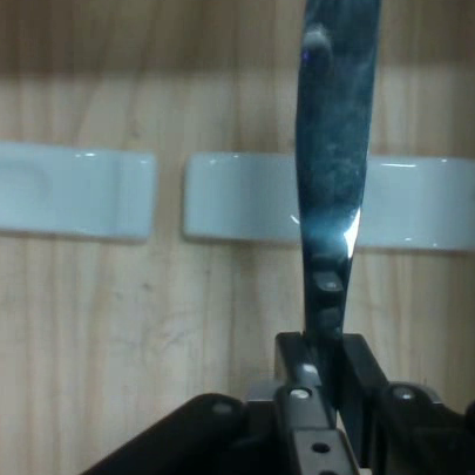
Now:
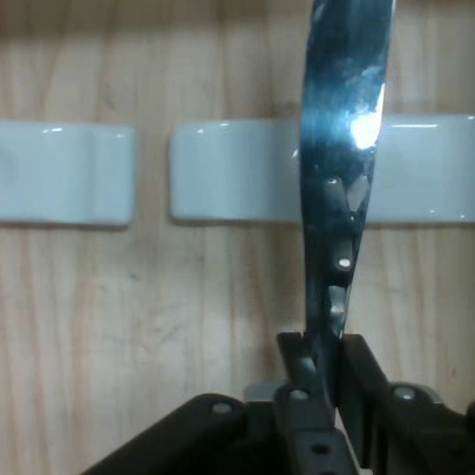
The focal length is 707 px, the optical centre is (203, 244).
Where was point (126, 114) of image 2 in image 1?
[149, 144]
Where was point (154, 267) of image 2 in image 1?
[165, 279]
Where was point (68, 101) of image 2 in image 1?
[99, 131]
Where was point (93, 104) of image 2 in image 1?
[121, 135]
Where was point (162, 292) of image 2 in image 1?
[171, 301]
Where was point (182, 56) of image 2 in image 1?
[200, 98]
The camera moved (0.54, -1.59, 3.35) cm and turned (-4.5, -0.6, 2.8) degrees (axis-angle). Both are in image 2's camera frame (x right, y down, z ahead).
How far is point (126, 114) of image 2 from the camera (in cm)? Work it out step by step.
Match in image 1: (149, 144)
Lens distortion: small
Corrected for the turn = (149, 144) rotated by (4.5, 0.6, -2.8) degrees = (149, 89)
Disparity in y = 89 - 114 = -25 px
Pixels from centre = 89 - 244 = -155 px
Depth = (focal length * move down - pixels from centre * move ahead) / disparity = (707 * (-1.59) - (-155) * 3.35) / (-25) = (-1124.13 - (-519.25)) / (-25) = -604.88 / (-25) = 24.2 cm
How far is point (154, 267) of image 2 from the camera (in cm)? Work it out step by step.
Match in image 1: (165, 279)
Lens distortion: small
Corrected for the turn = (165, 279) rotated by (4.5, 0.6, -2.8) degrees = (173, 225)
Disparity in y = 225 - 267 = -42 px
Pixels from centre = 225 - 244 = -19 px
Depth = (focal length * move down - pixels from centre * move ahead) / disparity = (707 * (-1.59) - (-19) * 3.35) / (-42) = (-1124.13 - (-63.65)) / (-42) = -1060.48 / (-42) = 25.2 cm
